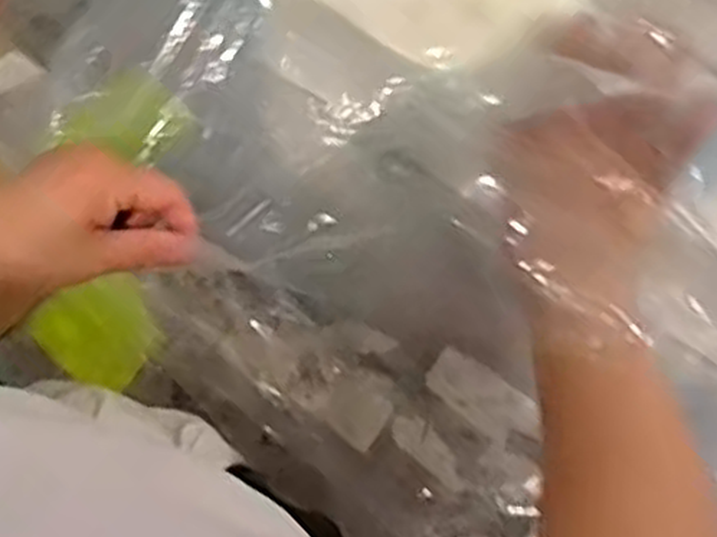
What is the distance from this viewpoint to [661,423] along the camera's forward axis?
39.6 cm

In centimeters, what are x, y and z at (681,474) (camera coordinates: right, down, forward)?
(12.0, 7.6, 38.4)

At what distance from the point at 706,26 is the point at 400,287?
242 millimetres

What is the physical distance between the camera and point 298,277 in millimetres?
598

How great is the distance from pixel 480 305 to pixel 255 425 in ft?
0.540

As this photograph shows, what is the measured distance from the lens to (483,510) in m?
0.581

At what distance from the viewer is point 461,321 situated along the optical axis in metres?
0.610

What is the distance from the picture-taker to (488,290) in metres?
0.605

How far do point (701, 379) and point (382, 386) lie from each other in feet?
0.611

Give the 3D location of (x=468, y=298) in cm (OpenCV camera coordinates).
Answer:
(6.7, 1.7, 60.7)

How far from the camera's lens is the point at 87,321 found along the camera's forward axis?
587 millimetres

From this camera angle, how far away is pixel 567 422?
1.297 ft

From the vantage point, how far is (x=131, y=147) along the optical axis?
47.2cm

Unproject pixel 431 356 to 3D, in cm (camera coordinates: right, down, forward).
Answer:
(4.3, 5.4, 60.5)

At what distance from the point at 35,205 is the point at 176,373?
20.8 centimetres

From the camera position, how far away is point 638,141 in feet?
1.541

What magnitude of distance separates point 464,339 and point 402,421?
0.068 meters
